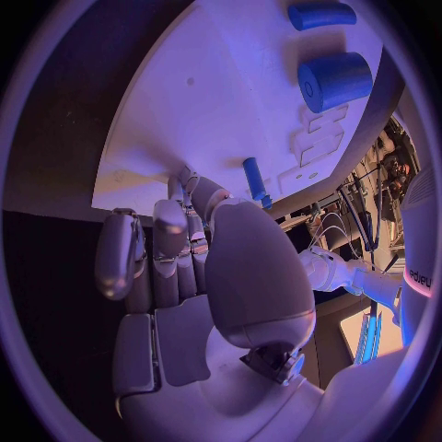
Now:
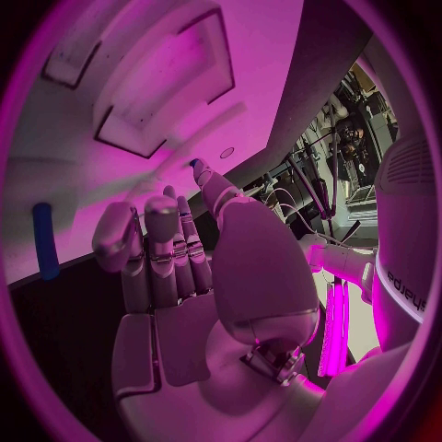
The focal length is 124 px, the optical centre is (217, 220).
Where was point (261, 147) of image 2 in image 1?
[326, 177]
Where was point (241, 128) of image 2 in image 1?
[324, 164]
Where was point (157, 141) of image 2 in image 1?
[306, 163]
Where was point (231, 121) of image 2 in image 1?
[323, 160]
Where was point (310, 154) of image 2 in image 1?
[359, 188]
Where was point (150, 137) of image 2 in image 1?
[306, 161]
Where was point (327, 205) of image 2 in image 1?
[371, 238]
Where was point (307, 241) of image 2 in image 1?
[351, 264]
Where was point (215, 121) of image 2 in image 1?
[318, 159]
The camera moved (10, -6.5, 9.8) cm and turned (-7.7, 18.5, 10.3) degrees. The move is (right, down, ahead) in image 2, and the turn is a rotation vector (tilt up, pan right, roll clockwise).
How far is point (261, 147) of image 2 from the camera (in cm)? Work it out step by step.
Match in image 1: (326, 177)
Lens distortion: too large to triangulate
Depth ~ 23.4 cm
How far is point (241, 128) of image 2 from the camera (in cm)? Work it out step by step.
Match in image 1: (324, 164)
Lens distortion: too large to triangulate
Depth ~ 12.9 cm
